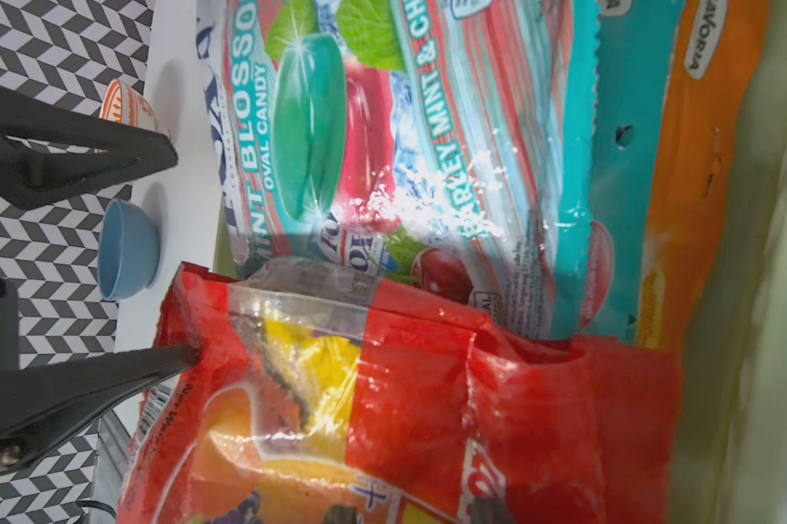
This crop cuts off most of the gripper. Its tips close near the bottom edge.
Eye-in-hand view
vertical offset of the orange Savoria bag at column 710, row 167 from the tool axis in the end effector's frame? 6.5 cm up
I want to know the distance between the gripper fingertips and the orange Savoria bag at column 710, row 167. 11.5 cm
